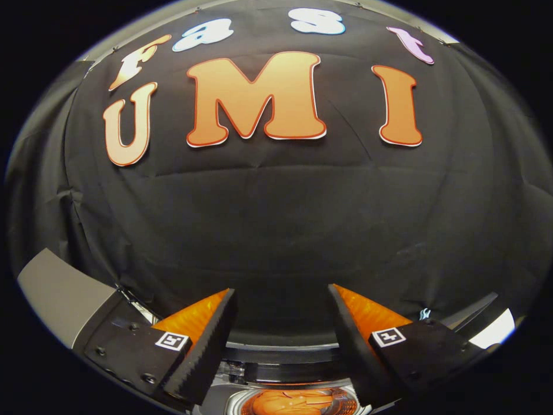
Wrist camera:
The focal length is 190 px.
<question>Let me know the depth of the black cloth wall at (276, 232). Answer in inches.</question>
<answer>About 22.0 inches</answer>
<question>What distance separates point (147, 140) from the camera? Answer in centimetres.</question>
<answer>About 49.0 centimetres</answer>
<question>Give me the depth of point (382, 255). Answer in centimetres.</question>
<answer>About 57.5 centimetres</answer>
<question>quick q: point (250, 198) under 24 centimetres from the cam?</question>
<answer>No</answer>
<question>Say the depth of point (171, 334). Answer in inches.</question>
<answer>About 2.6 inches</answer>
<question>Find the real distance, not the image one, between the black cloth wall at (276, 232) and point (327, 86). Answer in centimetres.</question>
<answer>About 50.3 centimetres</answer>
